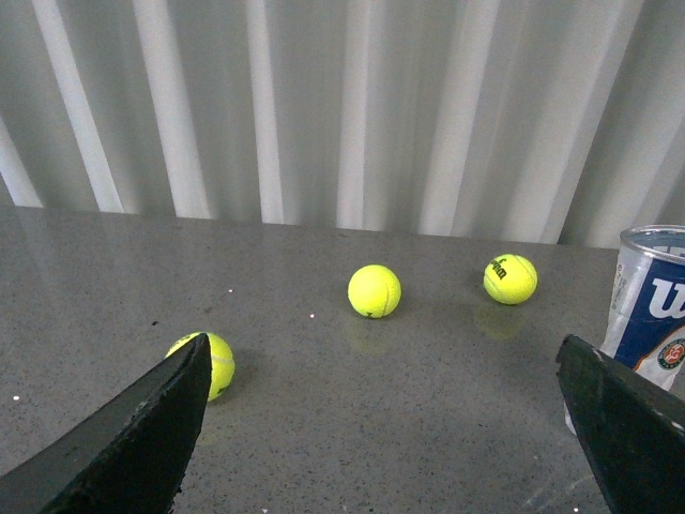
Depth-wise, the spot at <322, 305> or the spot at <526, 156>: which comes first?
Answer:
spot at <322, 305>
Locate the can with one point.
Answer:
<651, 305>
